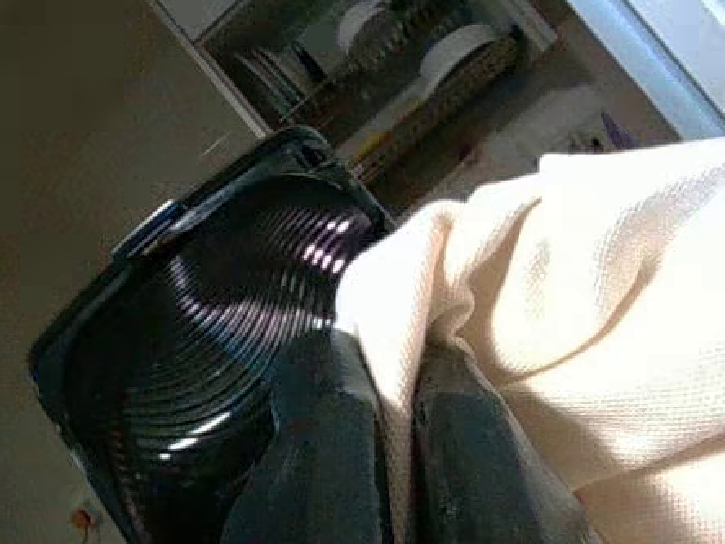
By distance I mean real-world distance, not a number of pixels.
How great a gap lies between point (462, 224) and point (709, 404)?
4.1cm

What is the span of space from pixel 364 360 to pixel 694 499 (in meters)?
0.05

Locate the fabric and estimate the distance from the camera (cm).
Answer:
[660,329], 9.2 cm

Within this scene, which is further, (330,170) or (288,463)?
(330,170)

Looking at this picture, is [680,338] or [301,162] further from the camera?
[301,162]

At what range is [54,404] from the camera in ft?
2.67

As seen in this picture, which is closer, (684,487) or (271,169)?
(684,487)

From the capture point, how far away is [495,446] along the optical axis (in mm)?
67

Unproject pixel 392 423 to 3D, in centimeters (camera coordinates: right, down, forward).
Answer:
(0.3, 1.8, 7.5)

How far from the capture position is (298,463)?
64 millimetres

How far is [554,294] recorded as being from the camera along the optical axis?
3.72 inches

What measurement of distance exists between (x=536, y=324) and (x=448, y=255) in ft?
0.06

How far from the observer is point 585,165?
3.82 inches

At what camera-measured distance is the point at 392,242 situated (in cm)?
9.7

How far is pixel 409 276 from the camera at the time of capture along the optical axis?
0.292ft

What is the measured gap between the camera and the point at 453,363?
84 mm

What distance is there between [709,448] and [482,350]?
34 millimetres

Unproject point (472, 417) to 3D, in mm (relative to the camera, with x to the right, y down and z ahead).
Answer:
(12, 16, 70)
